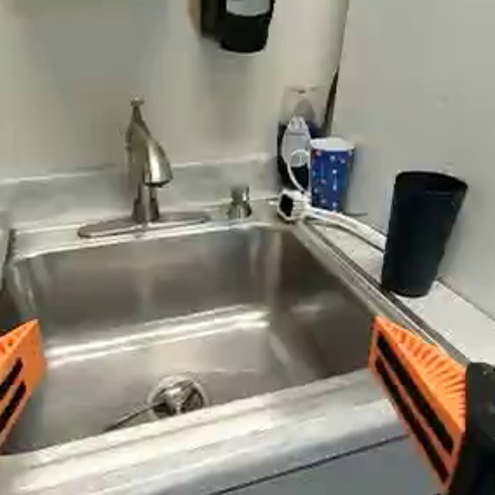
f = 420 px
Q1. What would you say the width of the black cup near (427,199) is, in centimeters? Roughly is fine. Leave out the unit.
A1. 8

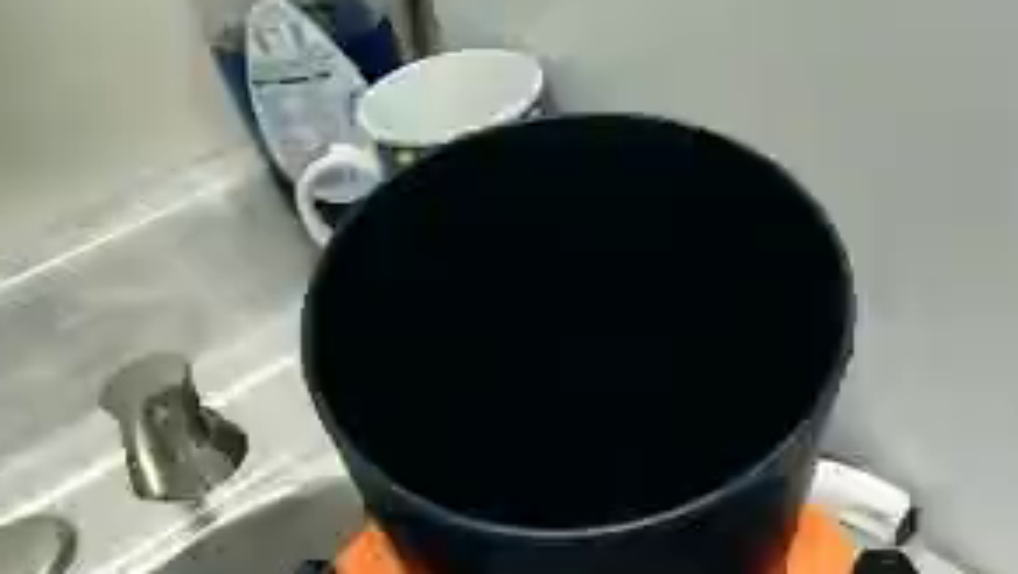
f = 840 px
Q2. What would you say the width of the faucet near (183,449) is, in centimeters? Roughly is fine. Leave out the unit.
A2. 4

